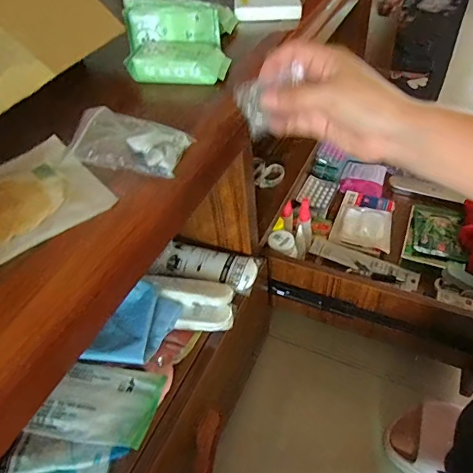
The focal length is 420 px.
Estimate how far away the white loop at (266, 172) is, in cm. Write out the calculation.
Edges: (253, 173), (285, 173)
True size: about 5.0 cm
Size in the image = 285 - 253 = 32 px
Depth = focal length * true size / size in the image = 420 * 5.0 / 32 = 65.6 cm
